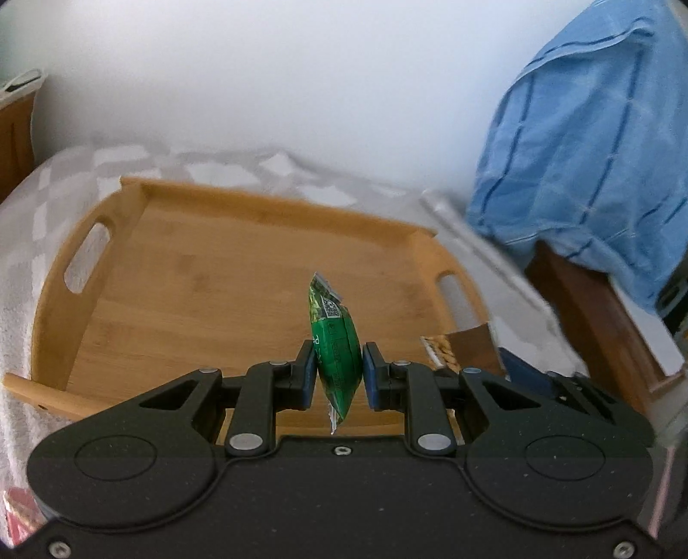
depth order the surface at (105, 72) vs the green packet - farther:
The surface at (105, 72)
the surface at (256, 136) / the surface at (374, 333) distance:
41 centimetres
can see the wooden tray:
Yes
